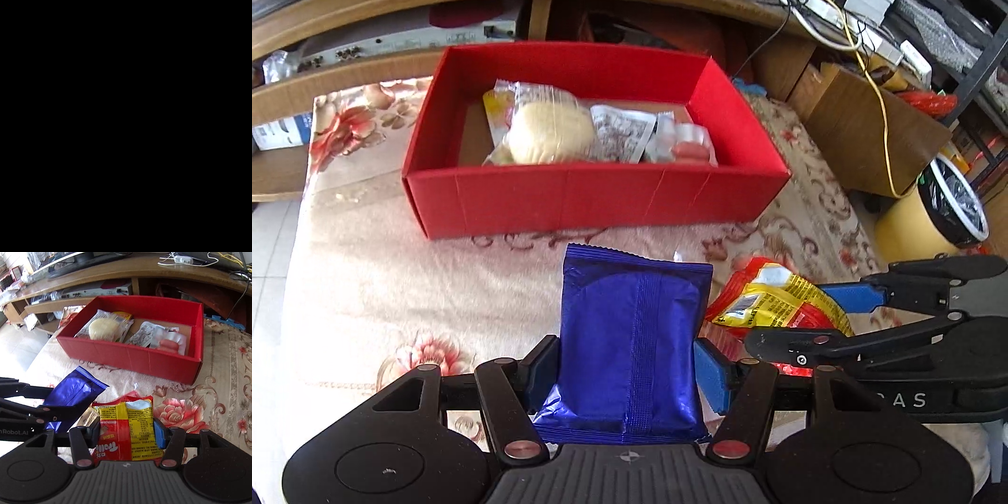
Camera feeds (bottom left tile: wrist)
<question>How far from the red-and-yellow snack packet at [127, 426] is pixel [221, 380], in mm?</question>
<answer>~211 mm</answer>
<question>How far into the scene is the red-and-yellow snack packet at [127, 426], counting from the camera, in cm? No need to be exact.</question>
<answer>~12 cm</answer>
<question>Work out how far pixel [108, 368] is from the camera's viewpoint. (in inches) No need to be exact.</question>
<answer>~11 in</answer>
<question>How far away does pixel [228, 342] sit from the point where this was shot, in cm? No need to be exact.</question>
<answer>~27 cm</answer>
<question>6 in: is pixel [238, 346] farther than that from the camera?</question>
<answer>Yes</answer>
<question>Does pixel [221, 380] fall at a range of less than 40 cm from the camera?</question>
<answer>Yes</answer>
